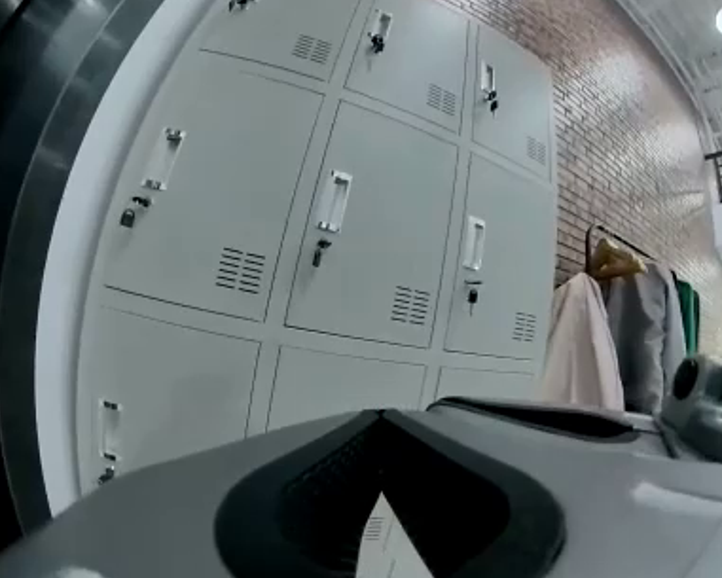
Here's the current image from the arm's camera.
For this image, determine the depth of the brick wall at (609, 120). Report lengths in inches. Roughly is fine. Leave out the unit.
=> 55
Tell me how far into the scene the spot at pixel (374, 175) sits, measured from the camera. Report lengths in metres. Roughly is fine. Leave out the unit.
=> 0.48
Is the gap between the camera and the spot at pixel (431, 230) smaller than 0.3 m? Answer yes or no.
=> no
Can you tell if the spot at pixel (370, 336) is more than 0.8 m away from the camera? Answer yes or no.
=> no
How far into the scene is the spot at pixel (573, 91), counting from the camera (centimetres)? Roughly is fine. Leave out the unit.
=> 129
